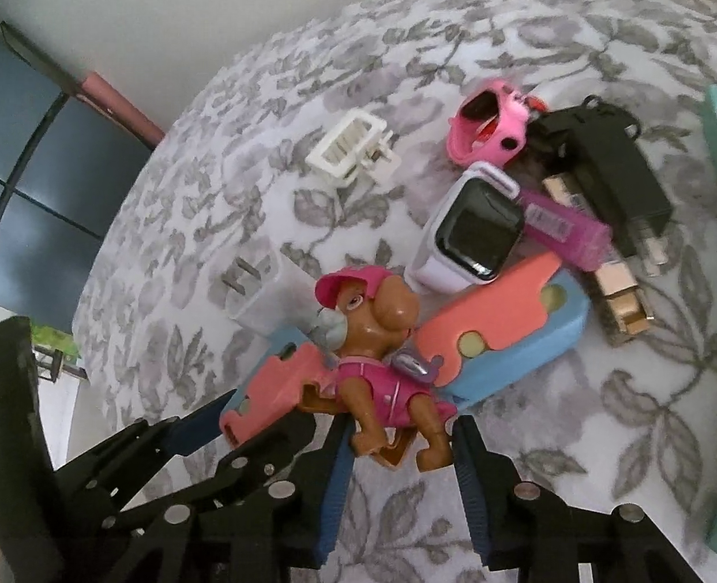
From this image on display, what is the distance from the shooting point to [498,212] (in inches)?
5.13

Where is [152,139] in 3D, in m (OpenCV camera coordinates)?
(-0.942, -0.704, 1.309)

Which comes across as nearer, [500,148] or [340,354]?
[340,354]

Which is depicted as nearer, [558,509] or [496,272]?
[558,509]

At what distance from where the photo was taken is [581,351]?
124 millimetres

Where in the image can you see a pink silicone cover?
(495, 123)

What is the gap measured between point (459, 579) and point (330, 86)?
40.0 cm

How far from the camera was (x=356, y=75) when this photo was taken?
0.307 metres

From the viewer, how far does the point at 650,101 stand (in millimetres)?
143

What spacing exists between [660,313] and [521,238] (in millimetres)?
72

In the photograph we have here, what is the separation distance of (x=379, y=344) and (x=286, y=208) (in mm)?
173

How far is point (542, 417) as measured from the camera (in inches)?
4.82

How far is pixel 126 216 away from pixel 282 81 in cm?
38.3

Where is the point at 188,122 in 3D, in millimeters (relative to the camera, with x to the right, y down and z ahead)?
(-329, -327, 570)

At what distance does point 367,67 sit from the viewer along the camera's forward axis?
1.000 feet

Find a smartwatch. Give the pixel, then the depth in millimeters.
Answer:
(472,238), 130 millimeters

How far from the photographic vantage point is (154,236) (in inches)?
15.87

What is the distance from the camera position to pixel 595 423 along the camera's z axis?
11.0 cm

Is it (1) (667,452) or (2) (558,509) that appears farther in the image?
(1) (667,452)

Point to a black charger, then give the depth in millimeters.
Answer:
(601,172), 110 millimeters
